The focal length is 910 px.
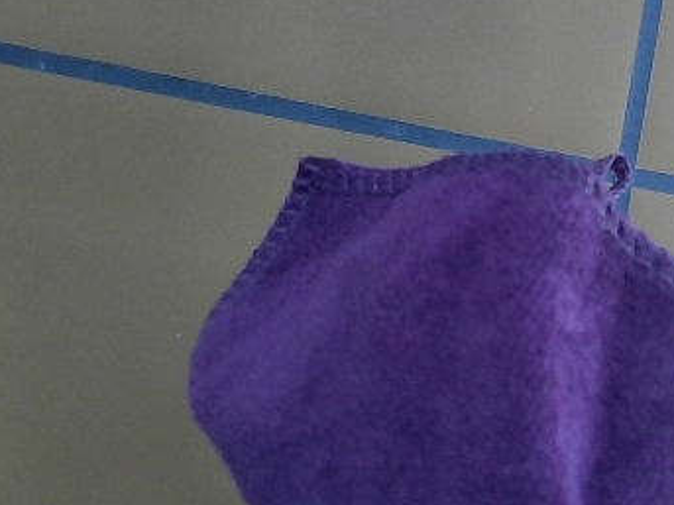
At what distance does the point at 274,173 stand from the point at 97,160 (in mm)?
82

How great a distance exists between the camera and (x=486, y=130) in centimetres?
45.3

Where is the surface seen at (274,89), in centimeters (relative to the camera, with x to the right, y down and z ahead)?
(-3.0, -8.0, 44.9)

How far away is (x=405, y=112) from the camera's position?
45.1 cm

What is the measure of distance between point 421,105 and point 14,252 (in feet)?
0.670

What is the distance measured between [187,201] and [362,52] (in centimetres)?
11.2

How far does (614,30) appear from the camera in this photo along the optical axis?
1.493 feet

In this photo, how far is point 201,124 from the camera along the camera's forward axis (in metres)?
0.448

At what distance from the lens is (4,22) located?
444 millimetres

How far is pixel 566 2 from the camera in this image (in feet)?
1.490

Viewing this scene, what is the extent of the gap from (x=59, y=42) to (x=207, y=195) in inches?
3.90

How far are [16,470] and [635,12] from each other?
1.233ft

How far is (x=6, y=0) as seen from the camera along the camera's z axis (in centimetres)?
44.5

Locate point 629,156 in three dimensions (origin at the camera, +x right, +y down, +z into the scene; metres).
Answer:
(0.151, -0.050, 0.456)

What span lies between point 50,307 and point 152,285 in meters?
0.047

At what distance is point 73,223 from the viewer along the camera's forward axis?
1.461ft

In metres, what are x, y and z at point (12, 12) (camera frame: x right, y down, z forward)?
(-0.151, -0.113, 0.445)

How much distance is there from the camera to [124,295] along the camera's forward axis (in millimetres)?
446
